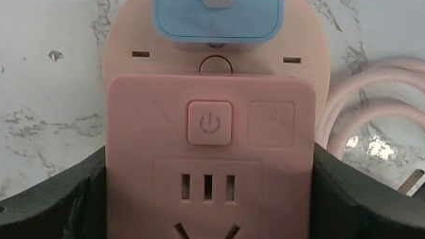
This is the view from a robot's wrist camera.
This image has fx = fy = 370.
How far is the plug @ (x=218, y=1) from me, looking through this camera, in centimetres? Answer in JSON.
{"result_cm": 11.5}
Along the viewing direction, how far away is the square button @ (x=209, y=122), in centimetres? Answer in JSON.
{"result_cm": 10.2}
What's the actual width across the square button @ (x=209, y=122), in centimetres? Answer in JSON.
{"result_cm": 1.2}
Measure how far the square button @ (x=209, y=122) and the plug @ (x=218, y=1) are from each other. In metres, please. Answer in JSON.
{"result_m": 0.039}
